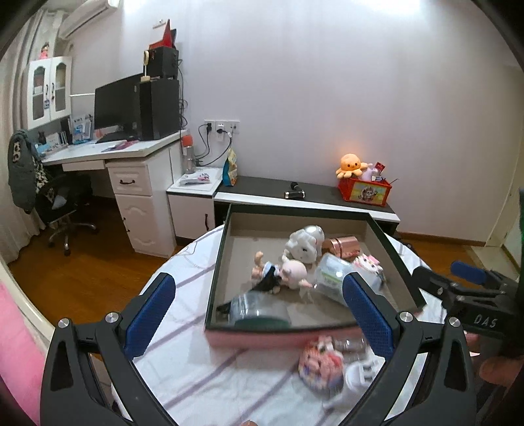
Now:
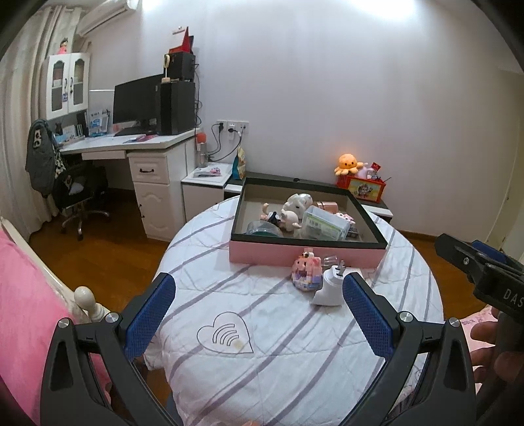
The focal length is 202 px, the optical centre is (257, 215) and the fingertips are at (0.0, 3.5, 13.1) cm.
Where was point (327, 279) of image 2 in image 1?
[349, 383]
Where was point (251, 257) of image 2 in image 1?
[239, 344]
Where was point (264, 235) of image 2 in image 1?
[258, 326]
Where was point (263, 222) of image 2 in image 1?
[255, 296]
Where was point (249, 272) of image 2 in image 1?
[237, 364]
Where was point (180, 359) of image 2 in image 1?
out of view
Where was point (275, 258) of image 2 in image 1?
[275, 345]
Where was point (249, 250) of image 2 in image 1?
[236, 339]
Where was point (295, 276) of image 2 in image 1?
[304, 370]
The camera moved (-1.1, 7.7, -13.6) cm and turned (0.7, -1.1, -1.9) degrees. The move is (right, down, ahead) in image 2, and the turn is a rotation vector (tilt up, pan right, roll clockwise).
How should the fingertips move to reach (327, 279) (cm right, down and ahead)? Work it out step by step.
Same point in image 1: (349, 383)
Lens distortion: too large to triangulate
Depth ≈ 25.8 cm
Right of the camera ≈ 9.6 cm
Down from the camera ≈ 8.8 cm
Offset = (right, down, depth) − fingertips = (9.6, 8.8, 25.8) − (0.0, 3.5, 13.1) = (9.6, 5.3, 12.7) cm
Between the fingers? no
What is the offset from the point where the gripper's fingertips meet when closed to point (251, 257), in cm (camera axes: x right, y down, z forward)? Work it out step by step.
Same point in image 1: (239, 344)
Lens distortion: too large to triangulate
Depth ≈ 32.3 cm
Right of the camera = (x − centre x) × depth / focal length = (251 − 257) × 32.3 / 202 = -1.0 cm
Down from the camera = (y − centre y) × depth / focal length = (257 − 215) × 32.3 / 202 = 6.7 cm
Offset = (right, down, depth) − fingertips = (-1.0, 6.7, 32.3) − (0.0, 3.5, 13.1) = (-1.0, 3.2, 19.2) cm
Between the fingers? no
